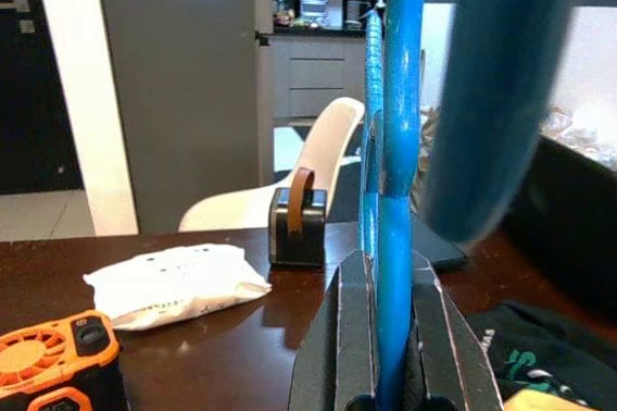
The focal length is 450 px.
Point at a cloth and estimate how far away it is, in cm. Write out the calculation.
Position in the image: (177, 284)
Edges: (94, 303), (250, 266)
Span in the image = √((250 − 94)² + (303 − 266)²) = 160 px
Real span ≈ 15.6 cm
Distance = focal length × real span / span in the image = 450 × 15.6 / 160 = 43.9 cm
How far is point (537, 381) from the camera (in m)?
0.335
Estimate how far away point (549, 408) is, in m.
0.242
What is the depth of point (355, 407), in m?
0.065
